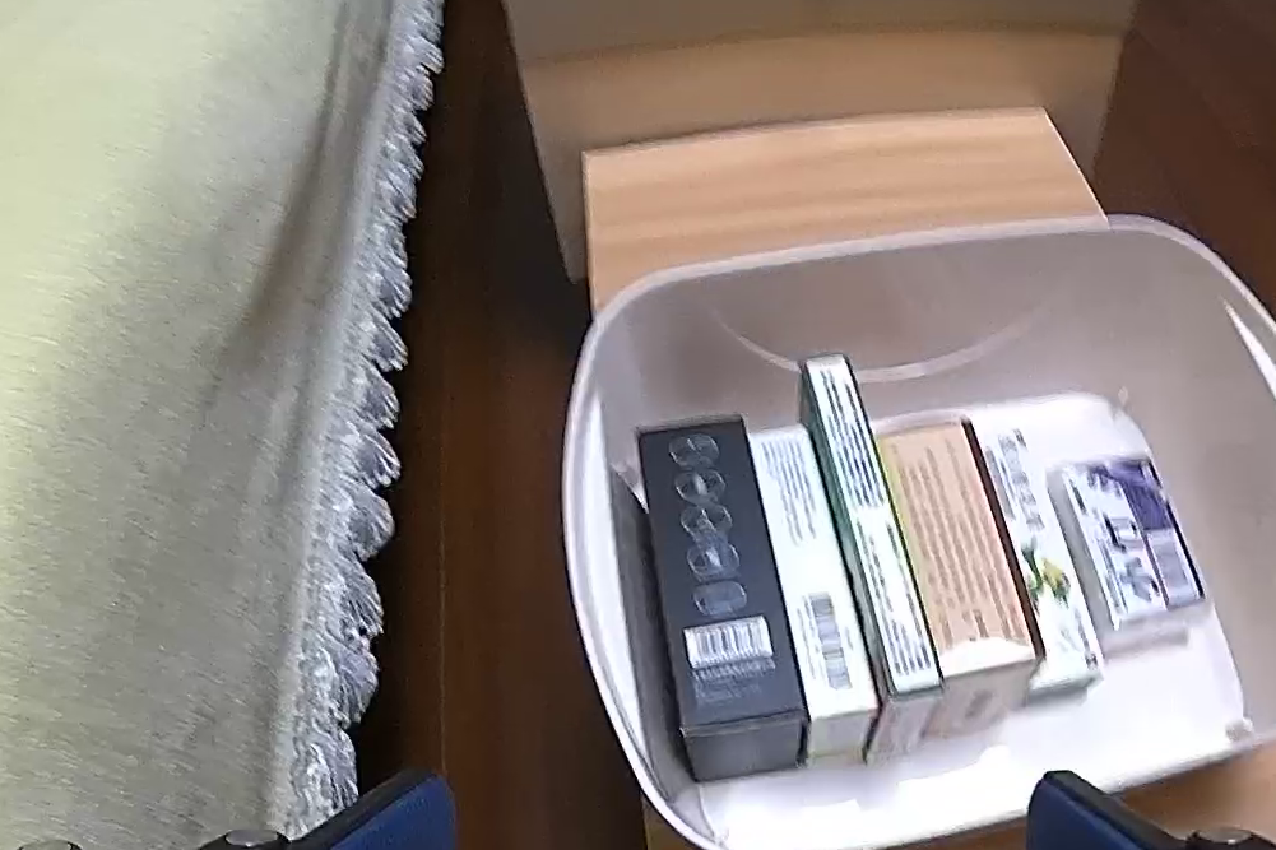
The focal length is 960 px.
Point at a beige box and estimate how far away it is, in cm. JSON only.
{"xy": [978, 611], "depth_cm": 34.0}
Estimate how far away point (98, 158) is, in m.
0.32
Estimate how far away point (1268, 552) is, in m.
0.37
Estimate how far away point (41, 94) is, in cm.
33.9
